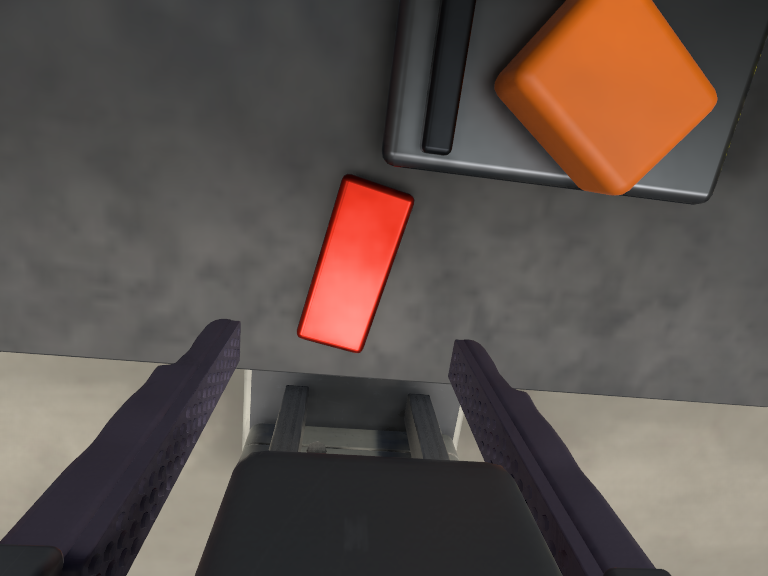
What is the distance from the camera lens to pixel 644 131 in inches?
8.55

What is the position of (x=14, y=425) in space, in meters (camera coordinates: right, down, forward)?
(-1.082, 0.403, 1.260)

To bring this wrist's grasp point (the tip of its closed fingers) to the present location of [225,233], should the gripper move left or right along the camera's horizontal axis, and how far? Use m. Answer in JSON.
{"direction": "left", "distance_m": 0.093}

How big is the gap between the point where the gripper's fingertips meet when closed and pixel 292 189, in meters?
0.16

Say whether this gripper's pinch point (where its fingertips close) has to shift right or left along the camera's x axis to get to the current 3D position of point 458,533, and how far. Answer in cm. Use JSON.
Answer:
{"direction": "right", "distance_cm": 2.1}

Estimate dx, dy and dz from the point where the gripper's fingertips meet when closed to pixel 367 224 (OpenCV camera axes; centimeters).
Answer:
(0.3, -6.5, 11.6)

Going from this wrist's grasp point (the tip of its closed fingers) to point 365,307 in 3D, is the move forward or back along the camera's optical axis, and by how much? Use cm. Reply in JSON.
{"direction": "forward", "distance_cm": 13.3}

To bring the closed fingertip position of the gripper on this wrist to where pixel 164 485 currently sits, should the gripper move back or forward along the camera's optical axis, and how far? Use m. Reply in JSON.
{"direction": "back", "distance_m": 0.072}

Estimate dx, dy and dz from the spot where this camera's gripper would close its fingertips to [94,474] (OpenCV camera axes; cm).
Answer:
(-4.1, 1.1, -8.6)

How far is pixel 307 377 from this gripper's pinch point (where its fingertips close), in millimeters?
909

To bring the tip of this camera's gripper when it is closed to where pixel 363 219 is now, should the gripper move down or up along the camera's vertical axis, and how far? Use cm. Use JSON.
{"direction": "up", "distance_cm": 6.9}

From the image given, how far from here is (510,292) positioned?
32.0cm

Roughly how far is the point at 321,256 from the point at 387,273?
0.05 metres

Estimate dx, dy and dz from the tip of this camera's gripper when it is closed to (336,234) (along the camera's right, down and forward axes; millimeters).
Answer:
(-17, -59, 116)

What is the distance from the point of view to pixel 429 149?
0.24 meters

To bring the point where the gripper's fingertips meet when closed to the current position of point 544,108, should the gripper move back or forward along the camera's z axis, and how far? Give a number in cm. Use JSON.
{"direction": "forward", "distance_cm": 4.7}

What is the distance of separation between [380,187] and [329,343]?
11.4cm

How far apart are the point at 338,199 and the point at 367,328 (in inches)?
3.62

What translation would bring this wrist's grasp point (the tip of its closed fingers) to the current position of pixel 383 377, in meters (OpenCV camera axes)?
(0.013, 0.045, 0.167)

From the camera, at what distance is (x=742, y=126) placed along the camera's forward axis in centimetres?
29.5
